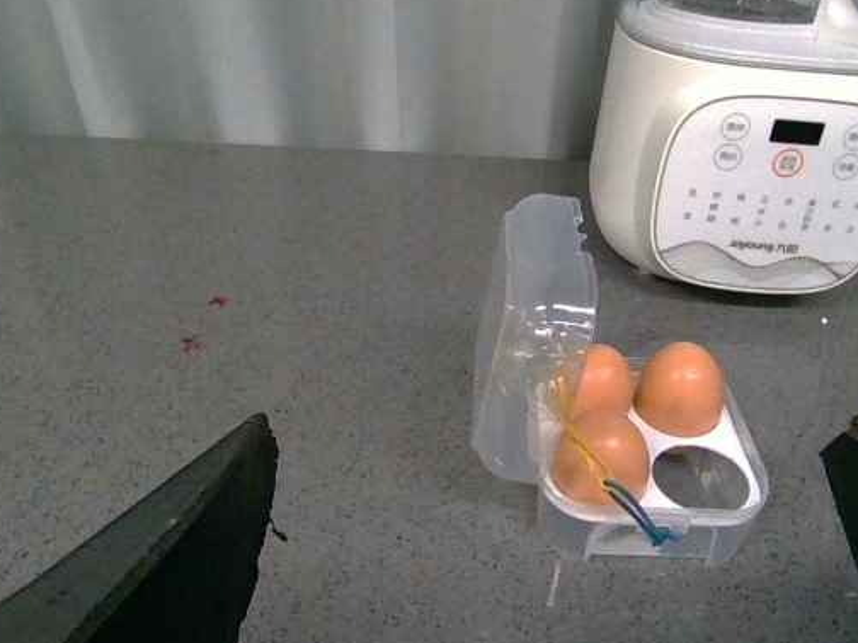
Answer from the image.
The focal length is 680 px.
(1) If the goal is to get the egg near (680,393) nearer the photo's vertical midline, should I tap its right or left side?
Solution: Right
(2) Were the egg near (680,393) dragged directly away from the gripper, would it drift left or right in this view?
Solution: Right
